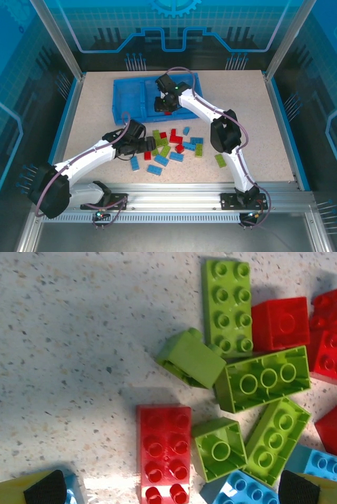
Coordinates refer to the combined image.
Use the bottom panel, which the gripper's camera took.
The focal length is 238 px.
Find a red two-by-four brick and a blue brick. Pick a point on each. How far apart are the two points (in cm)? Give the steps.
Red two-by-four brick: at (164, 455), depth ≈ 14.6 cm
Blue brick: at (248, 503), depth ≈ 16.7 cm
Gap across the image ≈ 7.1 cm
Depth gap = 16.7 - 14.6 = 2.1 cm
Total distance = √(gap across the image² + depth gap²) = √(7.1² + 2.1²) = 7.4 cm
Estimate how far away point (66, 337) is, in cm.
14.1
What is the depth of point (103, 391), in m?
0.150
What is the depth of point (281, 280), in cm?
17.7
